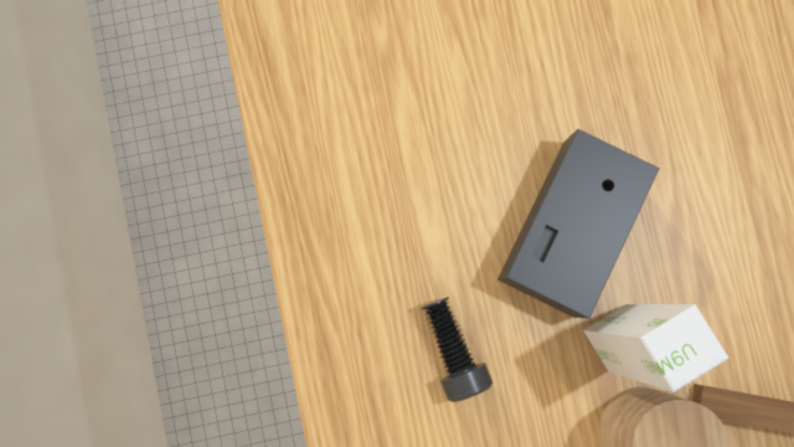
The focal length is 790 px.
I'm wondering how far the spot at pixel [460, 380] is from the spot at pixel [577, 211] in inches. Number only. 3.9
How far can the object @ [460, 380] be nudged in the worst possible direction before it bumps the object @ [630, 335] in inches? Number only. 2.1
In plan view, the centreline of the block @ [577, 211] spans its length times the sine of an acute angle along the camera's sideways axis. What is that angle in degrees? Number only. 25
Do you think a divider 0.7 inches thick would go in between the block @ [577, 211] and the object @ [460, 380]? Yes.
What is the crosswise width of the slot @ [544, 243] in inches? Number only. 0.3
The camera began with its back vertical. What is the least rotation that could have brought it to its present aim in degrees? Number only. 84
